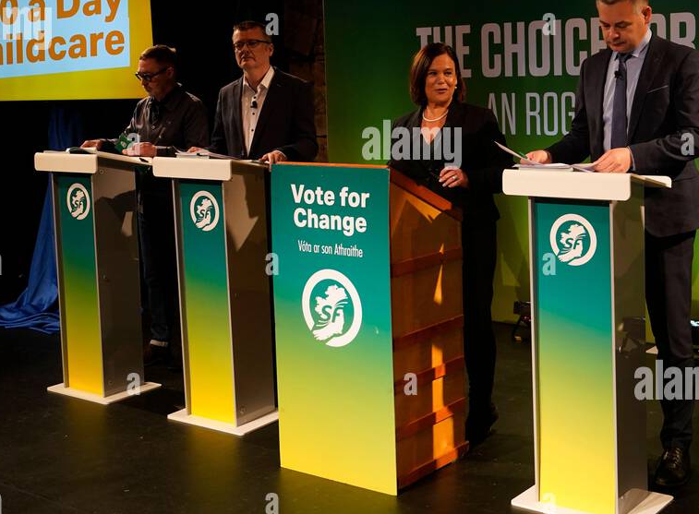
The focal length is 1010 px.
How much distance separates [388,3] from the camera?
6.25 metres

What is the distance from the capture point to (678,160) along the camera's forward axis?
3.15 meters

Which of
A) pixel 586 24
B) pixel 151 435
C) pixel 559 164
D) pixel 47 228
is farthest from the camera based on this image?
pixel 47 228

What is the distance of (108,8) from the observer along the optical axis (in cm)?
615

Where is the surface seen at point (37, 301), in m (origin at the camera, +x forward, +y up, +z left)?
(6.69, -0.28, 2.01)

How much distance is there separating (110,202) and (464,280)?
6.00 ft

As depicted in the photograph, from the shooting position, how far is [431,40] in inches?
239

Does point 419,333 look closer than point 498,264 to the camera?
Yes

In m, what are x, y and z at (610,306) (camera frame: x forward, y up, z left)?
(3.03, -0.15, -0.79)

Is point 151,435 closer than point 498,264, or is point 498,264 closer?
point 151,435

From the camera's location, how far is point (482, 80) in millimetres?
5910

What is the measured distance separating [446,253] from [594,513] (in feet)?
3.48

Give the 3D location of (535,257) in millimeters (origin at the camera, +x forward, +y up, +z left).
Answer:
(3194, -1, -589)

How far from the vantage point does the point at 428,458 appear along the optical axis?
373cm

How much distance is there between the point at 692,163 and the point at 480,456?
137 centimetres

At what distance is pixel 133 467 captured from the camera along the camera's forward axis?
395 cm

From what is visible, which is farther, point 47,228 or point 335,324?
point 47,228

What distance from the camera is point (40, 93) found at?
21.5 ft

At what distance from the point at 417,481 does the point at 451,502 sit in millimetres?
227

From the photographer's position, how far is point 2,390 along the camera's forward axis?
507cm

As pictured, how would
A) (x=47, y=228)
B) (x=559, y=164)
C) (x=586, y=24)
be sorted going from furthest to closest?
(x=47, y=228)
(x=586, y=24)
(x=559, y=164)

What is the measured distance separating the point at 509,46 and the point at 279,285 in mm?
2644

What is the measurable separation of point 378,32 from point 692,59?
3333 millimetres
